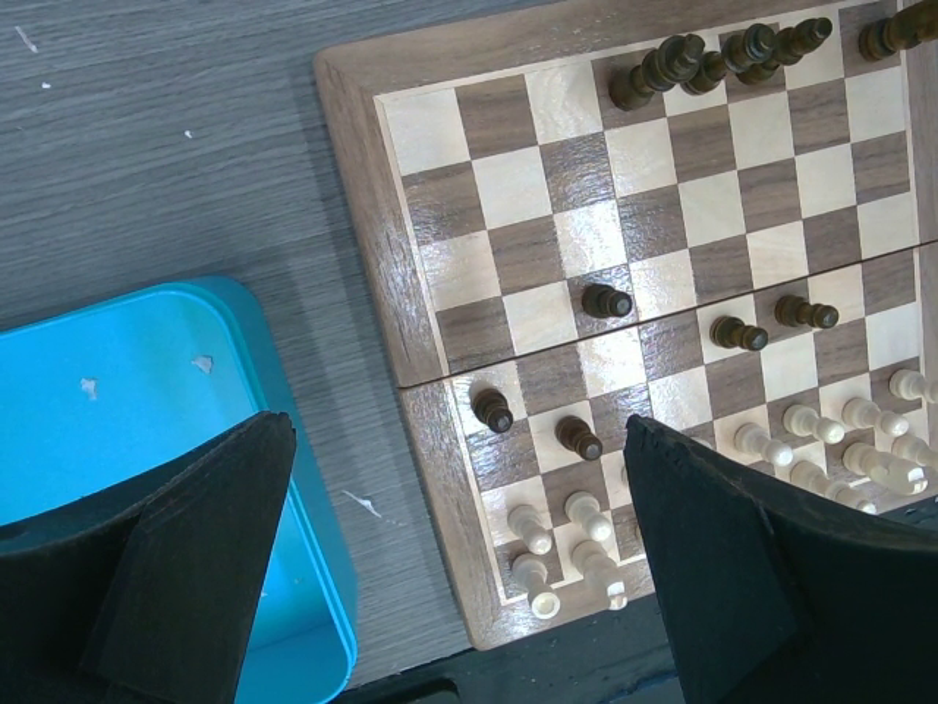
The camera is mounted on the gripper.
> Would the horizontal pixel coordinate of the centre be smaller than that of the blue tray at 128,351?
no
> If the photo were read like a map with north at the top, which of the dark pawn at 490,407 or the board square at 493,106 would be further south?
the dark pawn
